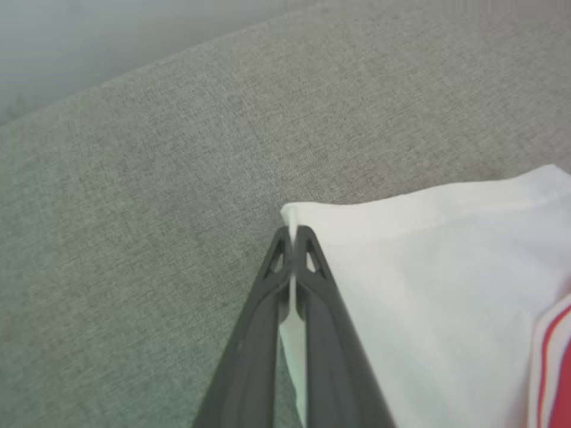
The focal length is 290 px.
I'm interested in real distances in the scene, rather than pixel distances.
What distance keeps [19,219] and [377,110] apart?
172 millimetres

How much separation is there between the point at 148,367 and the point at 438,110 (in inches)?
7.29

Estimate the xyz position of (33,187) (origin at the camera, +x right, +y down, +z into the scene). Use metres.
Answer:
(-0.105, -0.011, 0.120)

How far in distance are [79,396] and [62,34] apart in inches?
9.12

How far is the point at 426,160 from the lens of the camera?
0.150 metres

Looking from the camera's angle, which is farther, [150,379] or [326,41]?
[326,41]

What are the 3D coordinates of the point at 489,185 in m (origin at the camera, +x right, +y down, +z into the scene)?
(0.101, -0.014, 0.142)

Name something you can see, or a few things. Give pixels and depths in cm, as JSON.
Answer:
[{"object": "white sleeve", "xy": [444, 267], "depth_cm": 12.7}]

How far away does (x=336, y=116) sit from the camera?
15.0 centimetres

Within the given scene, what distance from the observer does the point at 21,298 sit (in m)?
0.108

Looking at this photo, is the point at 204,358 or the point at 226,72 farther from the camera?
the point at 226,72

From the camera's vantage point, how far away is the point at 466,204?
138 millimetres

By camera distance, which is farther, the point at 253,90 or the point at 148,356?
the point at 253,90

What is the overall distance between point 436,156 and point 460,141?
0.76 inches

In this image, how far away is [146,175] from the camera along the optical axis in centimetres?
12.6

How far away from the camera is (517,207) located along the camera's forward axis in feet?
0.460

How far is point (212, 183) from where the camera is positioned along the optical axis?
12.9cm

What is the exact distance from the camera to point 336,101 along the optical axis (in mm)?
152
